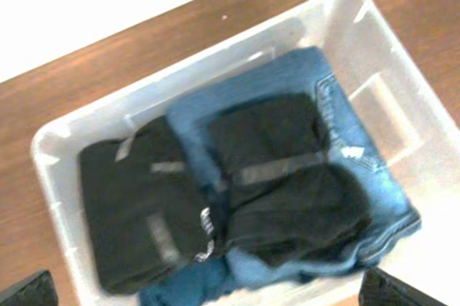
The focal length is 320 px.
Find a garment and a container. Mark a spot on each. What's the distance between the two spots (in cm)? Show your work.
Garment: pixel (144, 202), depth ≈ 30.3 cm
Container: pixel (441, 174), depth ≈ 32.7 cm
Difference across the image ≈ 30.6 cm
Depth difference = 32.7 − 30.3 = 2.4 cm
Straight-line distance = √(difference across the image² + depth difference²) = √(30.6² + 2.4²) = 30.7 cm
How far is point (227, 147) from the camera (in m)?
0.319
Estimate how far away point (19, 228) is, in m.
0.472
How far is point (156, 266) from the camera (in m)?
0.281
